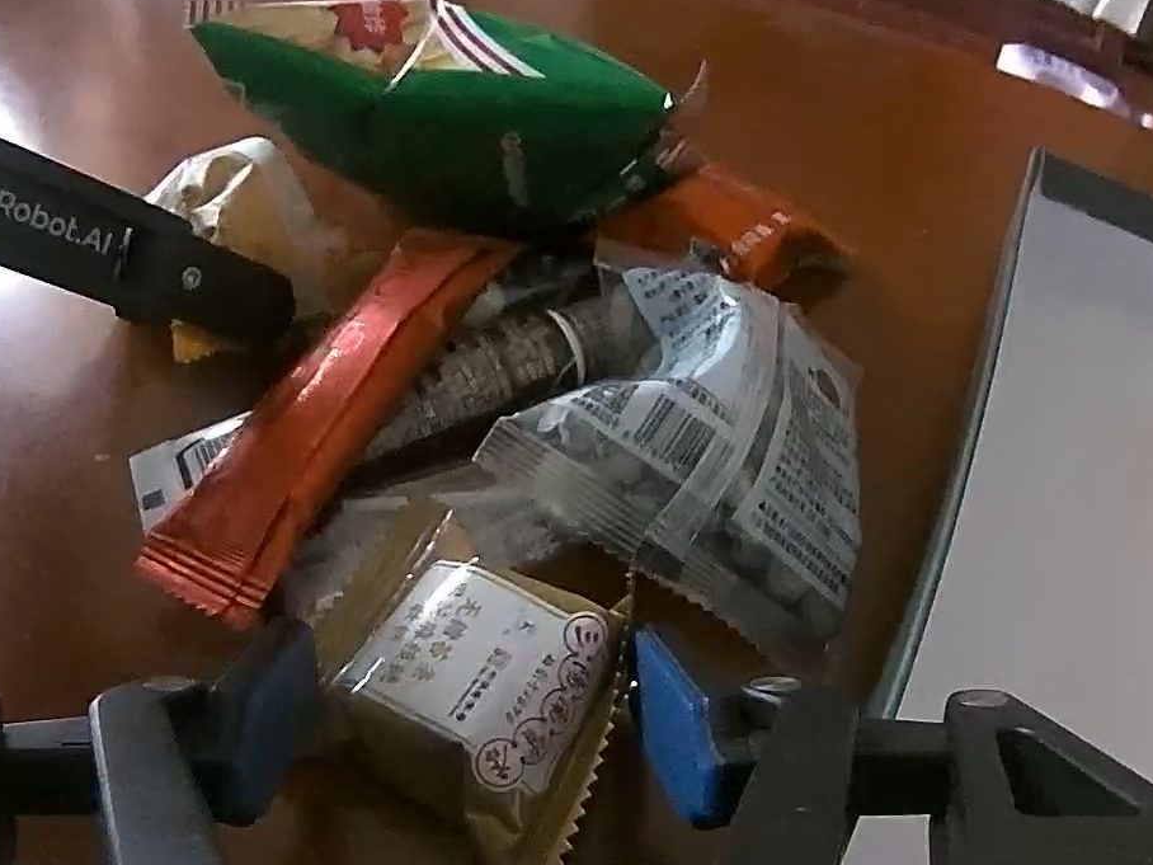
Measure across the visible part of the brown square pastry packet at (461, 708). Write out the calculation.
Physical size ≈ 3.6 cm
Opposite edges: (410, 794), (538, 580)
Size in pixels = √((538 − 410)² + (794 − 580)²) = 249 px
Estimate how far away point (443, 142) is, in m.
0.226
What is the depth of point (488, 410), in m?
0.214
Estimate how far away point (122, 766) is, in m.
0.080
